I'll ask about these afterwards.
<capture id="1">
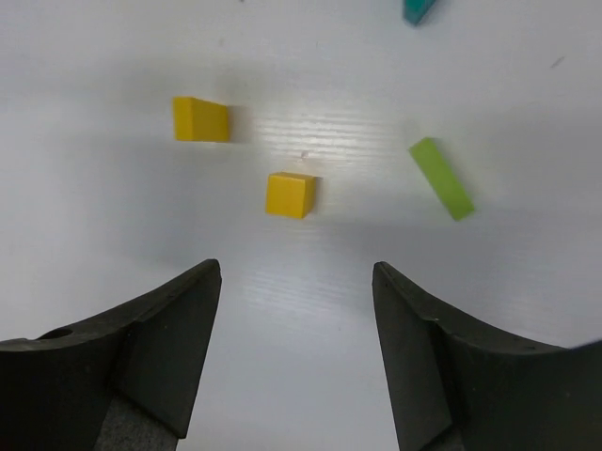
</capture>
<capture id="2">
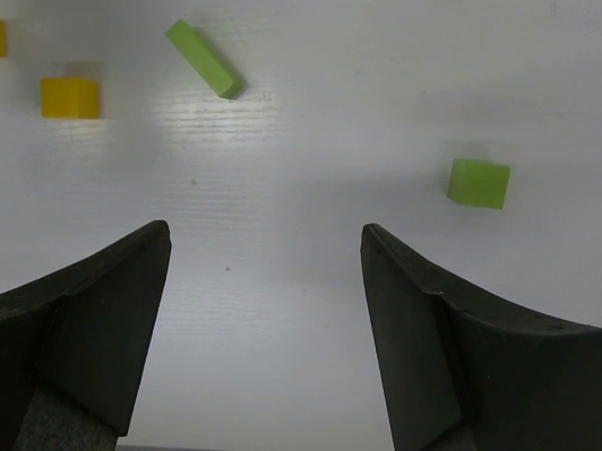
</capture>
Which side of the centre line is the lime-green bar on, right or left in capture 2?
left

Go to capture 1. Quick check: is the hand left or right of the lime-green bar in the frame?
left

